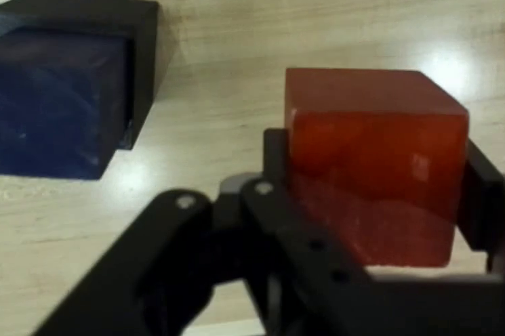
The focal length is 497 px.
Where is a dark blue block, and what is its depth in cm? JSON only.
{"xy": [38, 105], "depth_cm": 18.9}
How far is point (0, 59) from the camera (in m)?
0.185
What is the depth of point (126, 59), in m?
0.232
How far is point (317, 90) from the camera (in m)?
0.158
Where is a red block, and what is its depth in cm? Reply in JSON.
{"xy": [376, 160], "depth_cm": 14.1}
